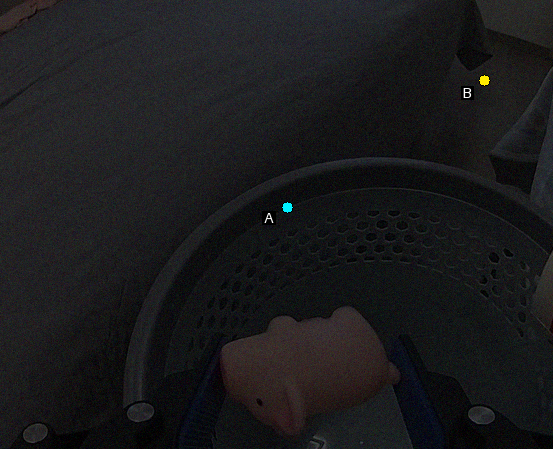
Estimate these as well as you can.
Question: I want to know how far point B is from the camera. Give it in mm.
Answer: about 1289 mm

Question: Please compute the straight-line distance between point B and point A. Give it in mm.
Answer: about 1479 mm

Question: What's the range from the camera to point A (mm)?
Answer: about 234 mm

